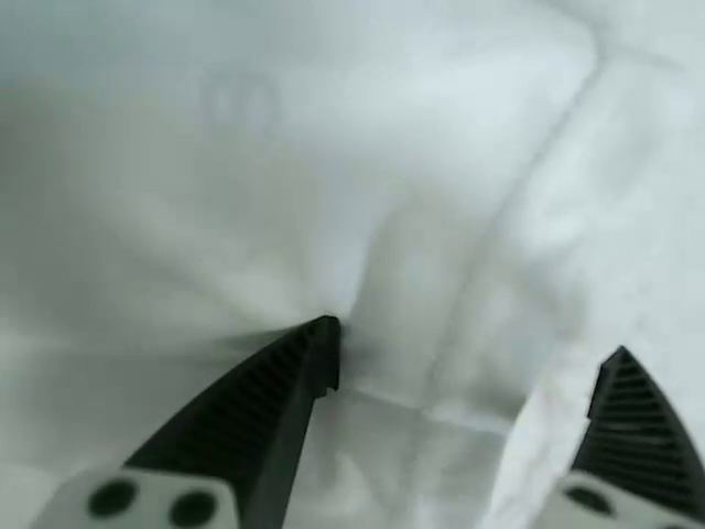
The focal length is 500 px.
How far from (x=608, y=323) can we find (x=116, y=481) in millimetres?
106

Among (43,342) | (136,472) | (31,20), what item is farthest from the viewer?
(43,342)

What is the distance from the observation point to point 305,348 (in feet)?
0.375

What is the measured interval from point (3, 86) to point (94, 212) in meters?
0.031

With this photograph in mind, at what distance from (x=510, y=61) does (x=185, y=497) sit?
9.7 cm

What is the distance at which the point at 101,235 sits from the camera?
4.54 inches

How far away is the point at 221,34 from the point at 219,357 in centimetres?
7.5

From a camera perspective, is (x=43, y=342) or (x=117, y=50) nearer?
(x=117, y=50)

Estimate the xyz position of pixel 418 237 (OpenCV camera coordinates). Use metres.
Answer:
(0.012, -0.006, 0.113)

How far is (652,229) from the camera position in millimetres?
110

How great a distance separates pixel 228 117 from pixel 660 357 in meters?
0.115

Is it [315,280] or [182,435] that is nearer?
[182,435]

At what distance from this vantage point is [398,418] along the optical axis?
0.130 meters

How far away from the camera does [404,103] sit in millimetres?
104

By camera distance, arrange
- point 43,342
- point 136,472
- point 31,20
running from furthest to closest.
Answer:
point 43,342, point 31,20, point 136,472

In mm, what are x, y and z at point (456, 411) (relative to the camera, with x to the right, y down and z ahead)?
(24, 38, 129)

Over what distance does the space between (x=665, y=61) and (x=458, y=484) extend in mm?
113

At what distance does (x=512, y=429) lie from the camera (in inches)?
5.11

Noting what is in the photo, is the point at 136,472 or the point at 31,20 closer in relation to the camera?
the point at 136,472

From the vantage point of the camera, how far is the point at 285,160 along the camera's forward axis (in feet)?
0.357

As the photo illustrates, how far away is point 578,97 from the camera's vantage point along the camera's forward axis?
4.01 inches

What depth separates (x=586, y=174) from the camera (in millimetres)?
107

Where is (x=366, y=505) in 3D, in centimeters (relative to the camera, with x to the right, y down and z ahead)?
(0.0, 6.8, 14.0)
